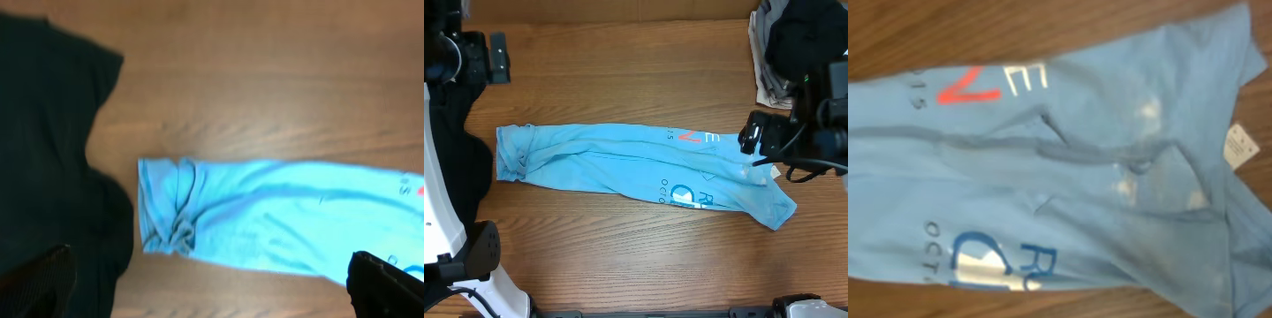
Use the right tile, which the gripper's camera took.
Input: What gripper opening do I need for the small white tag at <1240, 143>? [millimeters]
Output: 23 mm.
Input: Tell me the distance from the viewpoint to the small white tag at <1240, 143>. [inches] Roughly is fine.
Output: 12 in.
